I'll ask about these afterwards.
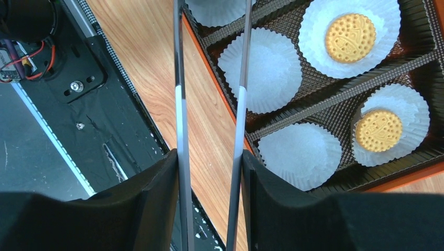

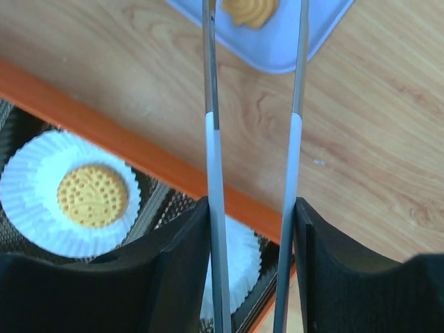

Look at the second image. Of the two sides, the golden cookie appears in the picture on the left.
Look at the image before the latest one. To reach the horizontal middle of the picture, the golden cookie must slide left.
